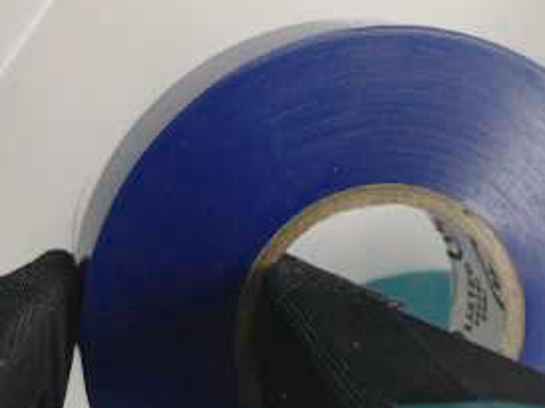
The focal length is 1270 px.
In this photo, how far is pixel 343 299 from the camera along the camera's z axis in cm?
12.3

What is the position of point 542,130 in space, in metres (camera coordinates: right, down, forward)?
(0.029, -0.008, 0.144)

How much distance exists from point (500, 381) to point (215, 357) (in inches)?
1.74

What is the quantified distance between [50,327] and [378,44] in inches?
1.83

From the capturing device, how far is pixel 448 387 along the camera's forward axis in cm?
9.9

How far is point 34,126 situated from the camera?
230 millimetres

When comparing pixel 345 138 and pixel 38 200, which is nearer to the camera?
pixel 345 138

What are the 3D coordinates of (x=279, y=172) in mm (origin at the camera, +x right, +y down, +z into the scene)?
(1, -3, 140)

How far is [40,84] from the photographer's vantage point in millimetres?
232

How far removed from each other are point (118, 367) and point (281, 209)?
2.5 cm

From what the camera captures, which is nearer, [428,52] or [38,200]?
[428,52]

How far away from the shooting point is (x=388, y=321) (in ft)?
0.383

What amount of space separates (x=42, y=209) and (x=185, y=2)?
49 millimetres

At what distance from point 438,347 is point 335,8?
145 mm

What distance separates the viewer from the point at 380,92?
14.0 centimetres

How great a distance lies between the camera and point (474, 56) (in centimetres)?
14.1

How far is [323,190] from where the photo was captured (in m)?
0.141

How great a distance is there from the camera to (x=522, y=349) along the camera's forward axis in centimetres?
14.6

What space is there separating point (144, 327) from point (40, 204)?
9.3 centimetres

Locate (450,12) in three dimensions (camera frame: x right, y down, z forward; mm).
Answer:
(34, -37, 251)
